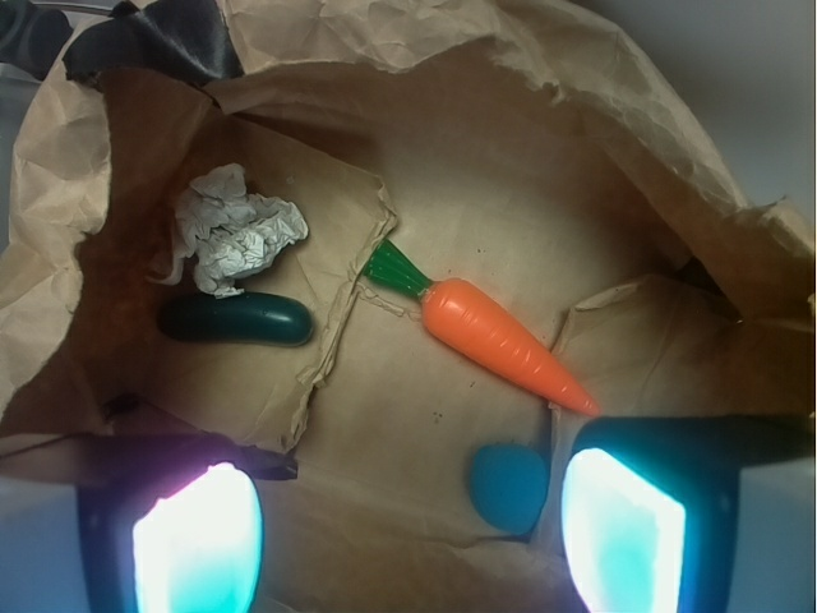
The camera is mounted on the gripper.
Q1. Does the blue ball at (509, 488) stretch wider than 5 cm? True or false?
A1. false

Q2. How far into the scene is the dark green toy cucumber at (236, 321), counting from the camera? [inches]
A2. 7.2 in

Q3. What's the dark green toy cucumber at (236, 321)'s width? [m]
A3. 0.021 m

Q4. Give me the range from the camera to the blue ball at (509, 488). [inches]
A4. 7.2 in

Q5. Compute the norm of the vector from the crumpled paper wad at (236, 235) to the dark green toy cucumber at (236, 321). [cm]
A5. 3.7 cm

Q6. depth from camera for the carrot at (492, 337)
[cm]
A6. 18.2 cm

